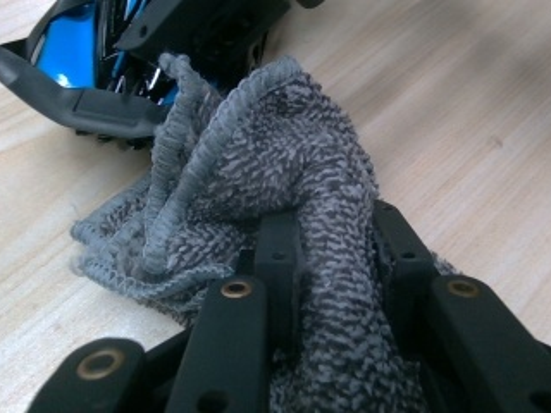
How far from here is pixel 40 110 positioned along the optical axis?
0.100 metres

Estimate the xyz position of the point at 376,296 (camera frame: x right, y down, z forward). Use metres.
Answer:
(0.019, 0.017, 0.069)

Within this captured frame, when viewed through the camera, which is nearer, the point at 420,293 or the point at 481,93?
the point at 420,293

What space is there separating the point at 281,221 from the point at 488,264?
0.086m

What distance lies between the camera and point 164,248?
82mm

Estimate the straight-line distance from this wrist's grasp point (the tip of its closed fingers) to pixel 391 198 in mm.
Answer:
34

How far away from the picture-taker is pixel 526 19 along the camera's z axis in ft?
0.551

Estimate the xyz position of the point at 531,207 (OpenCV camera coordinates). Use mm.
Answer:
(94, 0, 132)

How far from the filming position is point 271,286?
66 millimetres

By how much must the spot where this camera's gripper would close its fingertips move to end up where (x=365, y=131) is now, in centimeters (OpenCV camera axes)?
(2.0, -3.6, 2.7)

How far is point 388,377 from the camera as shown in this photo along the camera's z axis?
6.2 centimetres

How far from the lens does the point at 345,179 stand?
80mm

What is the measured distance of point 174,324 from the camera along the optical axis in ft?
0.337

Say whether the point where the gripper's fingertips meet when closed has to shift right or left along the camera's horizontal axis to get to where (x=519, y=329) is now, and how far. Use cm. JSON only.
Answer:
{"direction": "right", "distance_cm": 2.2}

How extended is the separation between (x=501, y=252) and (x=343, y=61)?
0.095m

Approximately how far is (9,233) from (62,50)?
58 mm

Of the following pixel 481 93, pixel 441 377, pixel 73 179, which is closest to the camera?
pixel 441 377

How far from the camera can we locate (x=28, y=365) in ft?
0.350

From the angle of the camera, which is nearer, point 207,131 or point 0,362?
point 207,131

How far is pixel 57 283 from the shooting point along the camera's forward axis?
0.115 metres

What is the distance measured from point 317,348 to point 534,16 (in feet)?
0.634

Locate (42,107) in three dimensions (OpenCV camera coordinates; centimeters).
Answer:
(-6.1, -2.6, 9.9)

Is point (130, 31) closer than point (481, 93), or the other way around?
point (130, 31)

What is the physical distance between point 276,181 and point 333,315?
30 mm

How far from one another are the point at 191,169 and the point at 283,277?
0.099 feet

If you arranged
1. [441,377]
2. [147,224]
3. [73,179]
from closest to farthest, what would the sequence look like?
[441,377] → [147,224] → [73,179]

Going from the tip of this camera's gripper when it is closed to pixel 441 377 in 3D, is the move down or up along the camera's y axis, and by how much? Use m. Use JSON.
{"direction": "down", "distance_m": 0.021}
